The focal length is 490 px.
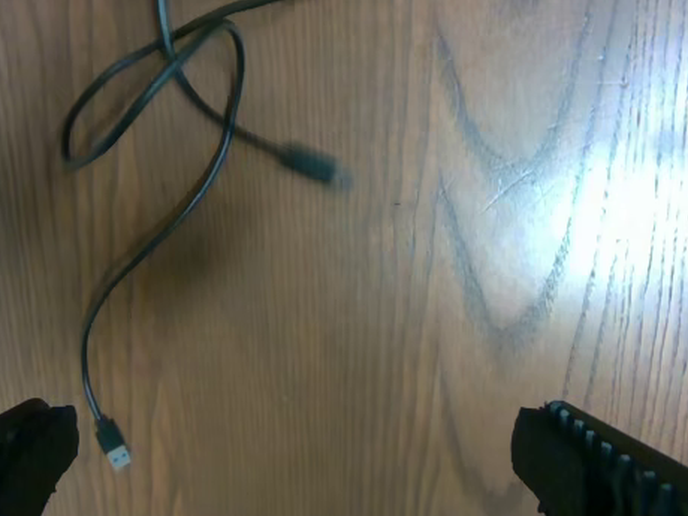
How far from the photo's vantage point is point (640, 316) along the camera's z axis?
0.951 feet

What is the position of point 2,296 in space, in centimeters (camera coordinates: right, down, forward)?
(-23.8, 2.7, 31.6)

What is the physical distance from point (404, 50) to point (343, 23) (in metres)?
0.037

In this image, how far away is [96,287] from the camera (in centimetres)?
30.9

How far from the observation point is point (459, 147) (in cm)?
27.6

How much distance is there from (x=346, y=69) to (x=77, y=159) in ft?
0.576

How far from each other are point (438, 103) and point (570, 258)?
0.114 m

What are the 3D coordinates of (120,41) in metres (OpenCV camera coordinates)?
(-0.132, -0.128, 0.274)

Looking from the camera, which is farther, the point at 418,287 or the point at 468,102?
the point at 418,287

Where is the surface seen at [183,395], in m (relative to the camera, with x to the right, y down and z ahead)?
(-0.110, 0.094, 0.321)

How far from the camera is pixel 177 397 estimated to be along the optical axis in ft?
1.056

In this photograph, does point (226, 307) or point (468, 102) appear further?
point (226, 307)

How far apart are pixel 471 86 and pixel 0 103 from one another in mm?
286

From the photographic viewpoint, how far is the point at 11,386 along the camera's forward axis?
1.086 ft

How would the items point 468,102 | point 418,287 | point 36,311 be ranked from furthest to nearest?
1. point 36,311
2. point 418,287
3. point 468,102

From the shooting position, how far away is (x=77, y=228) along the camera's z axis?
30.0 cm

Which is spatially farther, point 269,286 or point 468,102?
point 269,286

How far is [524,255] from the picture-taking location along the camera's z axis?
286mm

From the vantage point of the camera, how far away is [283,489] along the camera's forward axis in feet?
1.088

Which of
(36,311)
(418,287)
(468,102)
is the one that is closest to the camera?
(468,102)

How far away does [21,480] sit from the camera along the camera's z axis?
0.076 metres

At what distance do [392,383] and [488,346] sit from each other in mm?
62

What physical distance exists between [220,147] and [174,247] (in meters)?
0.070
